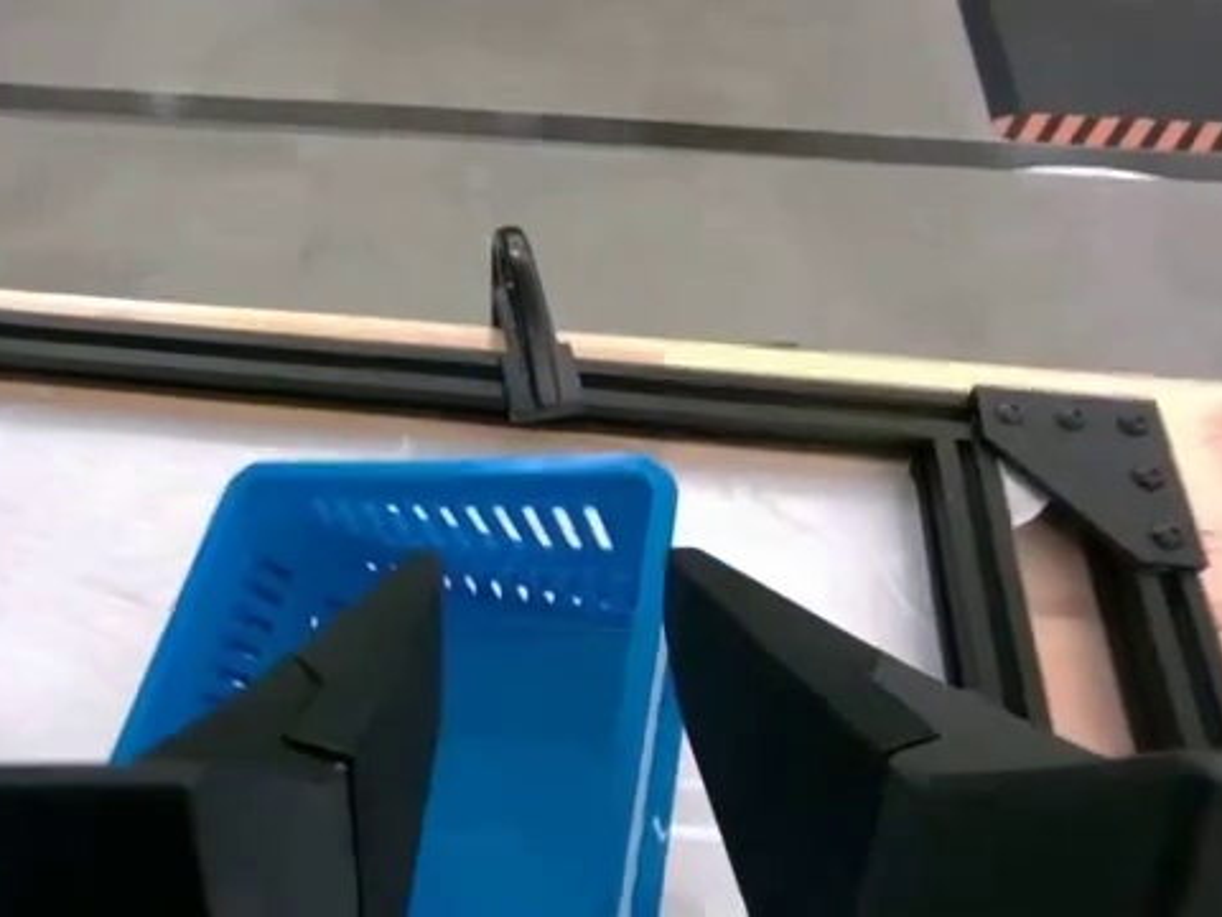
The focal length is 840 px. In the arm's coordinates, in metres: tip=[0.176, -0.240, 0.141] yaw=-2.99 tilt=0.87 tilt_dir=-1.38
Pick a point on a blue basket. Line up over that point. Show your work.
Blue basket: at (556, 857)
Where the gripper would land: (555, 772)
Gap right in the picture ≈ 0.000 m
Gap up in the picture ≈ -0.021 m
Picture right, in the arm's axes = (cos(yaw), sin(yaw)) = (cos(-2.99), sin(-2.99)) = (-0.989, -0.151)
Picture up, in the arm's axes = (-sin(yaw), cos(yaw)) = (0.151, -0.989)
Move = gap right × picture right + gap up × picture up = 0.000 × (-0.989, -0.151) + (-0.021) × (0.151, -0.989) = (-0.003, 0.021) m
New position = tip + move = (0.176, -0.240) + (-0.003, 0.021) = (0.173, -0.219) m
Length of the move = √((-0.003)² + 0.021²) = 0.021 m
Lined up to begin with (within 0.02 m)? 0.021 ≥ 0.02, so no
